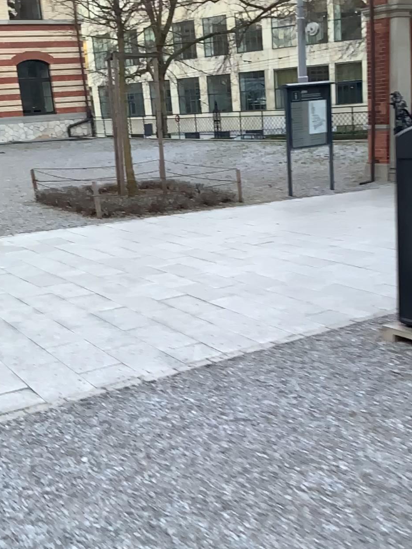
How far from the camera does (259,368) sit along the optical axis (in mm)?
4186

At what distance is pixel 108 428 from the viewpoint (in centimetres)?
351

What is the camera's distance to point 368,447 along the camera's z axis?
3.11 meters

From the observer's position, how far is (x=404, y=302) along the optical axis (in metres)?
4.44

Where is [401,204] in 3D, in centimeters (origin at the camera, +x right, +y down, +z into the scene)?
(121, -43, 427)

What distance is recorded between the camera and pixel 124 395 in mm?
3934

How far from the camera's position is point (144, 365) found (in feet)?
14.2

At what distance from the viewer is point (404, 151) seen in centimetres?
411

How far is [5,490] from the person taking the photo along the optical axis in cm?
296

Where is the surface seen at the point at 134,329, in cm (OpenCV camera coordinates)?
(-51, 39, 500)

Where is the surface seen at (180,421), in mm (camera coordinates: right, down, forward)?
(-129, 745, 3526)

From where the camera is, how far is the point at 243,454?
10.3ft
